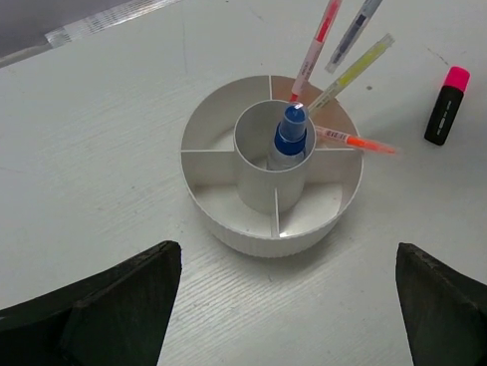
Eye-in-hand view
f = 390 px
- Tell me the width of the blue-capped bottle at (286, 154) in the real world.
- Roughly 2.1 centimetres.
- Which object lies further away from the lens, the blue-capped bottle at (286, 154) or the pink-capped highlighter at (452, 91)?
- The pink-capped highlighter.
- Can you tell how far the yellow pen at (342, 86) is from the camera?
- Roughly 32.1 centimetres.
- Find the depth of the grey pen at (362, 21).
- Roughly 27.9 centimetres.
